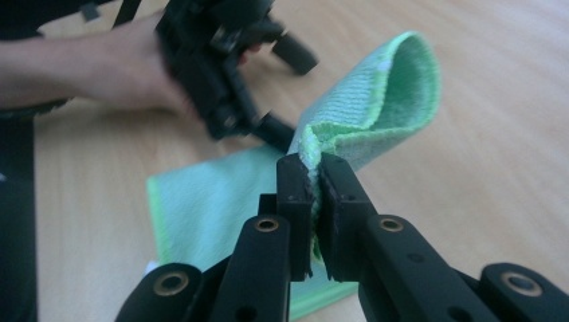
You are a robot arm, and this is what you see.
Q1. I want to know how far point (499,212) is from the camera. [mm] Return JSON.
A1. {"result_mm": 194}

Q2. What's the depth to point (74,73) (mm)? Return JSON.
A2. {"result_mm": 220}

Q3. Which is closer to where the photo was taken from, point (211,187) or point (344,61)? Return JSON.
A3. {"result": "point (211,187)"}

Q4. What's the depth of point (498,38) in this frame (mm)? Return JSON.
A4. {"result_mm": 293}

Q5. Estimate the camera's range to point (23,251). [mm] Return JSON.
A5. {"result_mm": 226}

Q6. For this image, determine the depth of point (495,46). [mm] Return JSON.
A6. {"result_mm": 286}

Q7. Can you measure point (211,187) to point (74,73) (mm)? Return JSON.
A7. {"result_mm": 135}

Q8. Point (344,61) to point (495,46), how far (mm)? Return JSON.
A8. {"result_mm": 149}

